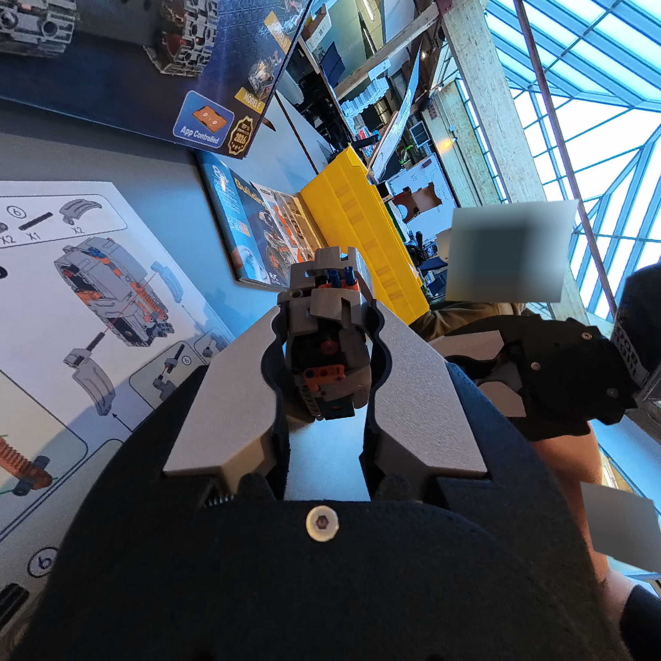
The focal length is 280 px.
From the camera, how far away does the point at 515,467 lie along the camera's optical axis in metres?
0.062

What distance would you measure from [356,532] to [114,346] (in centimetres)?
11.7

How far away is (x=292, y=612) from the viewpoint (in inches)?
1.60

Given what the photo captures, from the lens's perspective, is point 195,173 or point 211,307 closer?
point 211,307

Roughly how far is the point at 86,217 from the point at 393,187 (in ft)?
13.030

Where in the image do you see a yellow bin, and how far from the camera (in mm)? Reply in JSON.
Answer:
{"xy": [372, 229], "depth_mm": 438}

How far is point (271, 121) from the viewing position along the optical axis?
1.585ft

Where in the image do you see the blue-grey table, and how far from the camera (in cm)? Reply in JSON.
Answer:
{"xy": [171, 200], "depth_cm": 18.2}

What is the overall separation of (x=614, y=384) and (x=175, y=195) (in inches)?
12.37

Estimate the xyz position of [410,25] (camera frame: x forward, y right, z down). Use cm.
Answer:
(493.7, 142.5, -542.1)

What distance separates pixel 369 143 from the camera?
3.839m

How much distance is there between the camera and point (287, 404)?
196 millimetres

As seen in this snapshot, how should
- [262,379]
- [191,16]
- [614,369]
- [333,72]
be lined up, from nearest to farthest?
1. [262,379]
2. [191,16]
3. [614,369]
4. [333,72]

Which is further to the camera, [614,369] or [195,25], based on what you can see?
[614,369]

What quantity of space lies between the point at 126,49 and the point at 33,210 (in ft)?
0.254

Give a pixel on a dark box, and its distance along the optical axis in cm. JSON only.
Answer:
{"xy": [143, 71], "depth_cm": 12.8}

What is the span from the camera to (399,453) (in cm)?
6.7

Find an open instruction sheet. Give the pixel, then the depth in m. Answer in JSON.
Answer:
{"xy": [71, 304], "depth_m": 0.106}

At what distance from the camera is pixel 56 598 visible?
0.148 ft

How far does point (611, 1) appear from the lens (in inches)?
168.78

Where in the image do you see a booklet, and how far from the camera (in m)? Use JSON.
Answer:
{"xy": [247, 229], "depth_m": 0.242}

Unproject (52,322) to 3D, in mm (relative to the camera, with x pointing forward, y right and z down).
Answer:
(99, -99, -3)
